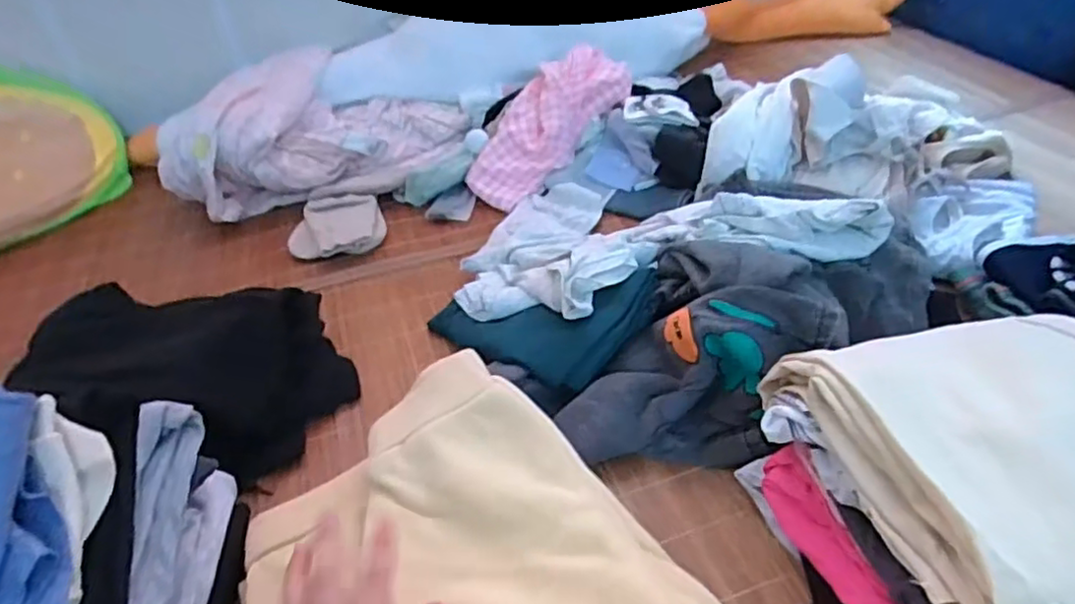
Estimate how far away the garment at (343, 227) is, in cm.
87.7
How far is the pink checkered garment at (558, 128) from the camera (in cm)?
92.6
